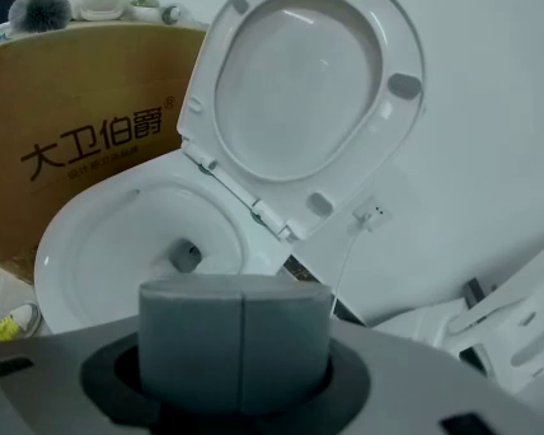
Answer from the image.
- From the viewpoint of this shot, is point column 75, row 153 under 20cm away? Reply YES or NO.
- NO
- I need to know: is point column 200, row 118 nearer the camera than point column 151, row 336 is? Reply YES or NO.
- NO
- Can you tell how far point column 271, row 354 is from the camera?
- Roughly 6.8cm.
